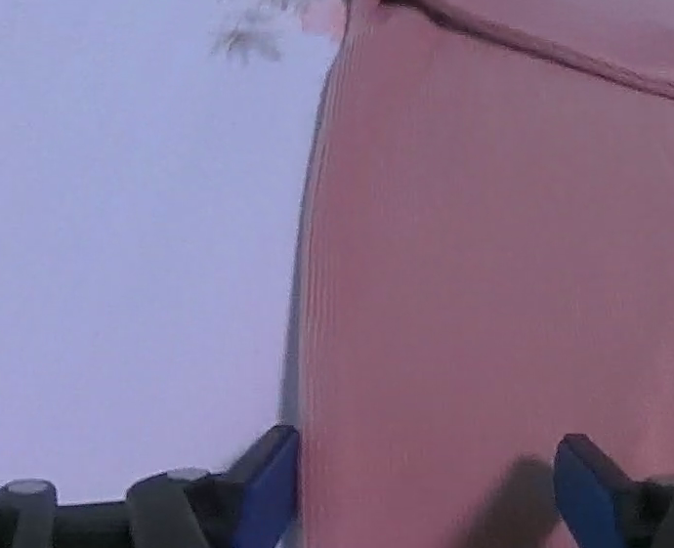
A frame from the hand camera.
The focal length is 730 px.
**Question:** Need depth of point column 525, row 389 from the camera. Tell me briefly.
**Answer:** In this image, the depth of point column 525, row 389 is roughly 177 millimetres.

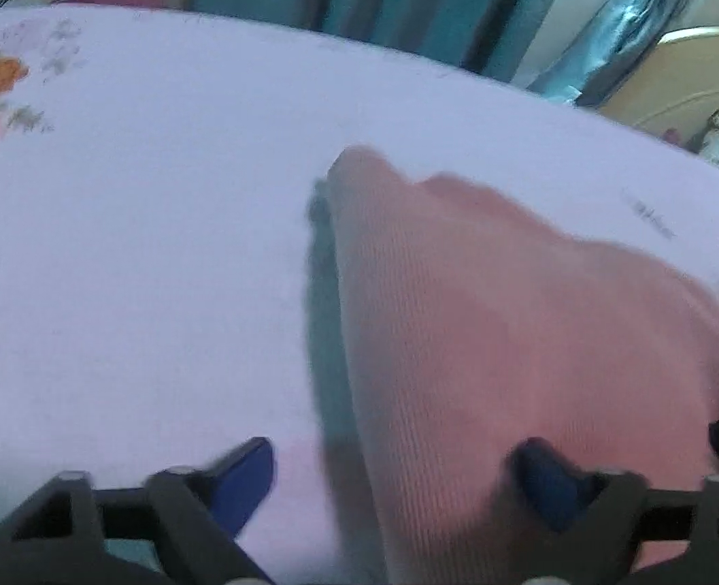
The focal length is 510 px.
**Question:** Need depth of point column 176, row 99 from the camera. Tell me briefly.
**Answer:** In this image, the depth of point column 176, row 99 is roughly 251 millimetres.

